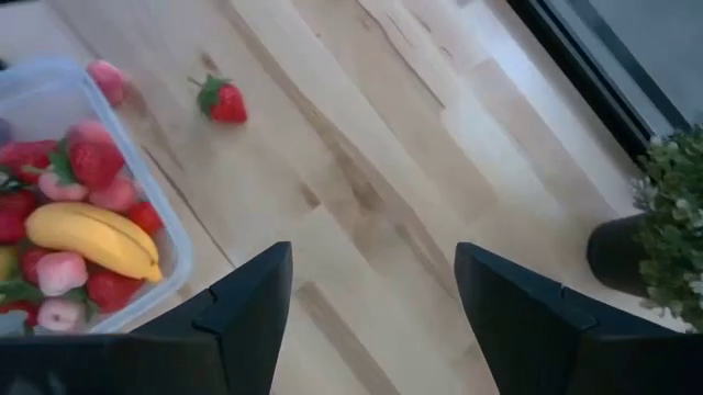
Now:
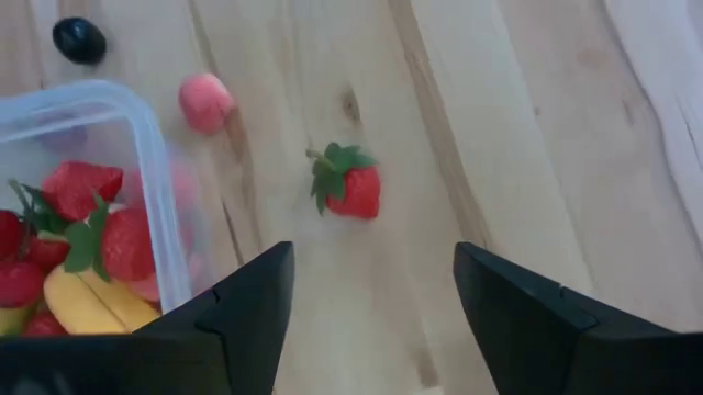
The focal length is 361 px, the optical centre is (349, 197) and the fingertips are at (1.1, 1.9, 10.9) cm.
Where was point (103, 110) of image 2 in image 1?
[52, 77]
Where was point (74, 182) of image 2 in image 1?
[24, 153]
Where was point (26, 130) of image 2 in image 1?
out of view
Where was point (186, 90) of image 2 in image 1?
[92, 70]
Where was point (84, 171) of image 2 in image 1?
[29, 144]
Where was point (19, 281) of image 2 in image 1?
[7, 224]
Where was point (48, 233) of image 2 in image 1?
[16, 191]
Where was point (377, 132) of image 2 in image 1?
[229, 68]
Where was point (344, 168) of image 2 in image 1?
[216, 88]
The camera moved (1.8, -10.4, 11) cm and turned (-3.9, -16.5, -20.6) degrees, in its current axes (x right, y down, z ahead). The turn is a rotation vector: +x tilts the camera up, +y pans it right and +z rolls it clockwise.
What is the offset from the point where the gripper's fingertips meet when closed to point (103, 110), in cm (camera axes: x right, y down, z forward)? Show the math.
In image 1: (52, 77)
Lens distortion: small
Corrected for the turn = (52, 77) rotated by (3.9, 16.5, 20.6) degrees = (243, 1)
Shift in x = 243 - 103 = 140 px
Pixels from centre = 243 - 349 = -106 px
Depth = (focal length * move right - pixels from centre * move ahead) / shift = (361 * 1.8 - (-106) * 11) / 140 = (649.8 - (-1166)) / 140 = 1815.8 / 140 = 13.0 cm
Right of the camera: about -9.0 cm
Down from the camera: about -3.2 cm
Offset = (right, down, depth) - fingertips = (-9.0, -3.2, 13.0) - (1.1, 1.9, 10.9) = (-10.1, -5.1, 2.1) cm
Between the fingers? no
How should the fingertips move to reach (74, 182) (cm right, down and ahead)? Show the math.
In image 1: (24, 153)
Lens distortion: small
Corrected for the turn = (24, 153) rotated by (3.9, 16.5, 20.6) degrees = (204, 60)
Shift in x = 204 - 74 = 130 px
Pixels from centre = 204 - 349 = -145 px
Depth = (focal length * move right - pixels from centre * move ahead) / shift = (361 * 1.8 - (-145) * 11) / 130 = (649.8 - (-1595)) / 130 = 2244.8 / 130 = 17.3 cm
Right of the camera: about -13.4 cm
Down from the camera: about -0.7 cm
Offset = (right, down, depth) - fingertips = (-13.4, -0.7, 17.3) - (1.1, 1.9, 10.9) = (-14.5, -2.6, 6.4) cm
Between the fingers? no
